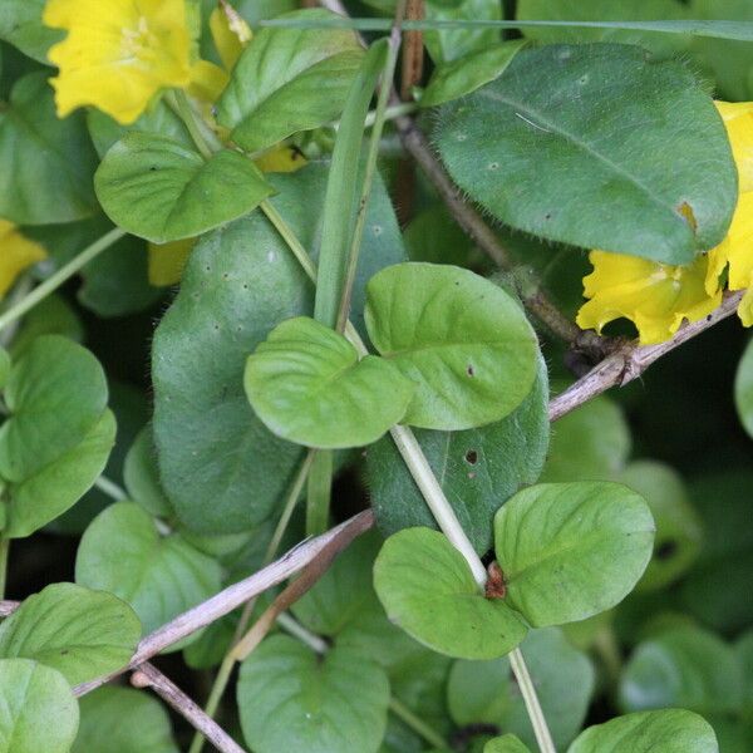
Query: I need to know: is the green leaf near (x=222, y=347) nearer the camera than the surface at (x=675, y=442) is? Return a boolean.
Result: true
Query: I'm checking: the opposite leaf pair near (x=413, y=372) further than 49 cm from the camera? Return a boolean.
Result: false
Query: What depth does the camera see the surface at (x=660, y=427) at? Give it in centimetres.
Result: Somewhere near 36.6 cm.
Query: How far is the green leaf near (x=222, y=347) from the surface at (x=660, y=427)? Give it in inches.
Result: Somewhere around 5.1 in.
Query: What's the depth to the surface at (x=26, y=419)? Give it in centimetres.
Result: 28.1 cm, roughly.
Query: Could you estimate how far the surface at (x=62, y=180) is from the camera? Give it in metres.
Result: 0.300 m from the camera.
